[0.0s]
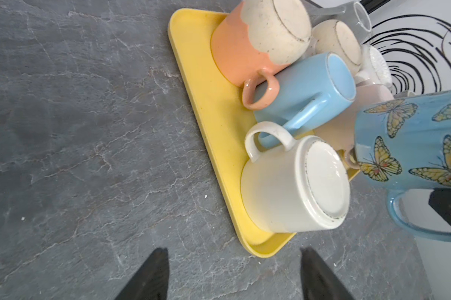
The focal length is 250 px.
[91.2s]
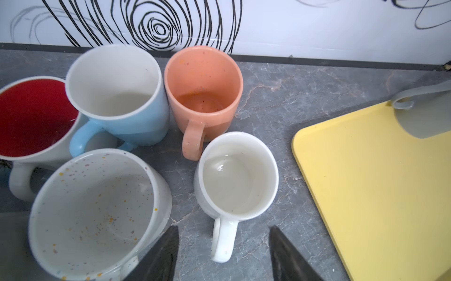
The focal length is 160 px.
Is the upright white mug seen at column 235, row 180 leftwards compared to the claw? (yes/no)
no
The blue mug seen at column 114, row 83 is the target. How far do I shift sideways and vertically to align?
left: 12.4 centimeters and up: 6.5 centimeters
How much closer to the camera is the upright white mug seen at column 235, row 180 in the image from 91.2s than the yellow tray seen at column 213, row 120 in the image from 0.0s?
4.0 centimeters
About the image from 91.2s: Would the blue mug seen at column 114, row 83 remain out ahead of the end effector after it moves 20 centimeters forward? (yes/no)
no
